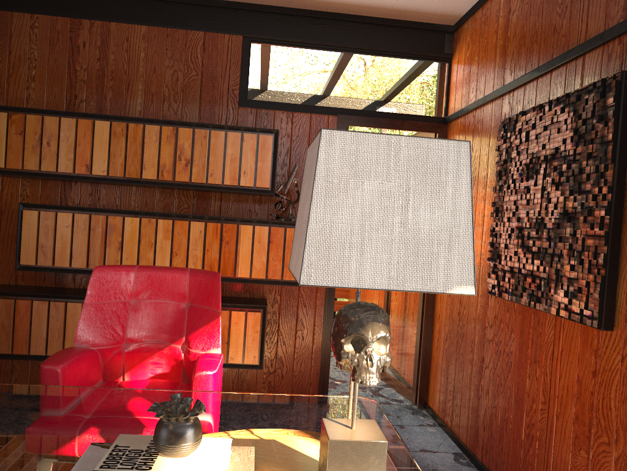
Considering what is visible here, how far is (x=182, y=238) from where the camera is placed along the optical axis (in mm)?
3185

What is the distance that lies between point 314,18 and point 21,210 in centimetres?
215

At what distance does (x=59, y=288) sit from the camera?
3.37 metres

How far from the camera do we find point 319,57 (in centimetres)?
358

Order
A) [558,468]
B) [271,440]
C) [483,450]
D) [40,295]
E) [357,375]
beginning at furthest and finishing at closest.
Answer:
[40,295] → [483,450] → [558,468] → [271,440] → [357,375]

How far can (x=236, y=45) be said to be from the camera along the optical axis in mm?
3497

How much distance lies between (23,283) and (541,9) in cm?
329

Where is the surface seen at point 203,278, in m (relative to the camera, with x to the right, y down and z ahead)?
(-0.49, 0.19, 2.41)

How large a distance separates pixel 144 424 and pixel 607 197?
163cm

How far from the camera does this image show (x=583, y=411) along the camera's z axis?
6.49 ft

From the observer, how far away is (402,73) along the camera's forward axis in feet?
11.9

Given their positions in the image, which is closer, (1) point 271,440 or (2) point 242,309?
(1) point 271,440

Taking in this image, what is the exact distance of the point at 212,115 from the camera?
11.5 ft

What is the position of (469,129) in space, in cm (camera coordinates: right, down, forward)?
(94, -64, 326)

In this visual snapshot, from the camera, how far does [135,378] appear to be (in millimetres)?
2443

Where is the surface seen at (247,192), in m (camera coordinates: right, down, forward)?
(-0.39, -0.26, 3.23)

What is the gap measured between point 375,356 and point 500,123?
7.03 feet

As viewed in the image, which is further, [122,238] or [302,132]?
[302,132]

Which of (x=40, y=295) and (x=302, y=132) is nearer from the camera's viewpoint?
(x=40, y=295)

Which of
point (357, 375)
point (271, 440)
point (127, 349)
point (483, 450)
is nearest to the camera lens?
point (357, 375)

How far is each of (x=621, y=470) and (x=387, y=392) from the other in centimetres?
232

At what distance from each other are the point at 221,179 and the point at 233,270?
54 cm

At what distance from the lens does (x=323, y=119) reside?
3.57m
